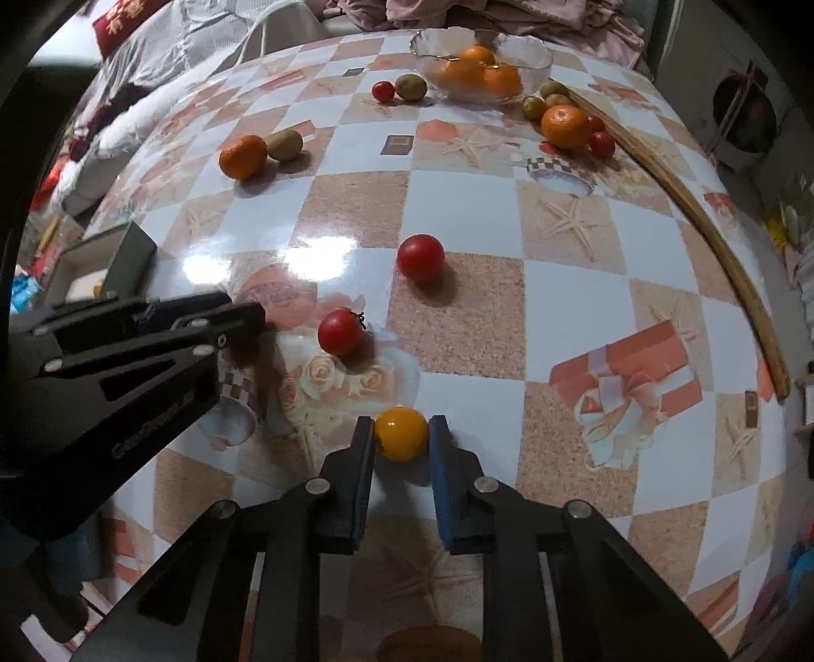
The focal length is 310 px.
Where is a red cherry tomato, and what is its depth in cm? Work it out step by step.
Position in the image: (340, 332)
Edges: (330, 354), (351, 310)
Size in the image = sqrt((351 - 330)**2 + (354 - 310)**2) = 49 px
Real size ~ 2.1 cm
Depth = focal length * real size / size in the image = 310 * 2.1 / 49 = 13.3 cm
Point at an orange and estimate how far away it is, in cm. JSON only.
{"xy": [241, 159], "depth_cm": 17.6}
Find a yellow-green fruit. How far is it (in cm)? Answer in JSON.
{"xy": [284, 145], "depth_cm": 18.0}
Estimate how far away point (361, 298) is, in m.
0.153
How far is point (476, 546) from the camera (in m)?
0.066
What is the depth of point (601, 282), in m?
0.141
